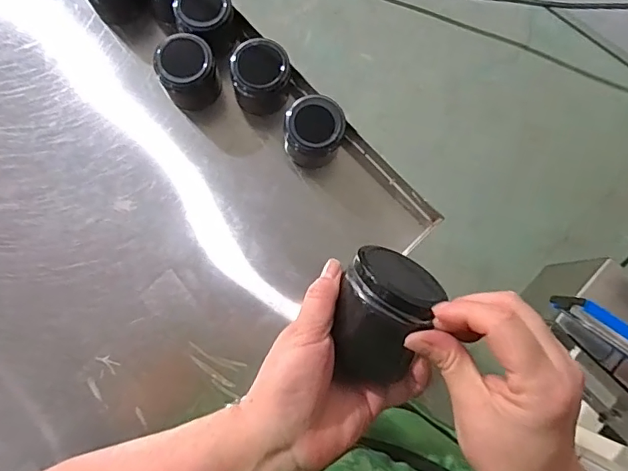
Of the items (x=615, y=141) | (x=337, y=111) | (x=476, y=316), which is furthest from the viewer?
(x=615, y=141)

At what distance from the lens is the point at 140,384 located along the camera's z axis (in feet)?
1.784

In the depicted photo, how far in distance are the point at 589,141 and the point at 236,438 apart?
1.274 metres

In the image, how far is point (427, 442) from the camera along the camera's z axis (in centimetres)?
38.0

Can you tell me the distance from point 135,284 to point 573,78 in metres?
1.178

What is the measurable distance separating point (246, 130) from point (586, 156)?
103.3 centimetres

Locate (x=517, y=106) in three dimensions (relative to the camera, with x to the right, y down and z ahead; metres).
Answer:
(0.526, -0.341, 1.277)

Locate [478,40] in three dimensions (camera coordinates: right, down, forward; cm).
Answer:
(44.5, -53.3, 131.0)

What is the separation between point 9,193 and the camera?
0.569 meters

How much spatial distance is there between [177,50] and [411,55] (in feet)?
3.155

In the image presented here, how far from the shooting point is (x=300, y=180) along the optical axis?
1.917 ft

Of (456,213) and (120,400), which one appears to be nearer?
(120,400)

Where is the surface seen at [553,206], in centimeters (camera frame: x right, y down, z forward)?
(60.2, -7.9, 126.8)

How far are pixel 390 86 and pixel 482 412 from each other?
3.907 ft

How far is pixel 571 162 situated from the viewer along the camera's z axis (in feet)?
4.156

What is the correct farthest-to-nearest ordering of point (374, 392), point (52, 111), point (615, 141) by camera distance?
point (615, 141) → point (52, 111) → point (374, 392)

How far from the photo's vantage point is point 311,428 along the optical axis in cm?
30.1

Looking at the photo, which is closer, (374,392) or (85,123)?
(374,392)

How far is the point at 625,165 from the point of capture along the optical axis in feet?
4.148

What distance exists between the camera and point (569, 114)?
125.3cm

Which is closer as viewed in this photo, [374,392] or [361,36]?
[374,392]

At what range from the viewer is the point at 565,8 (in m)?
1.319

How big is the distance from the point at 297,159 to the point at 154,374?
28.9 cm
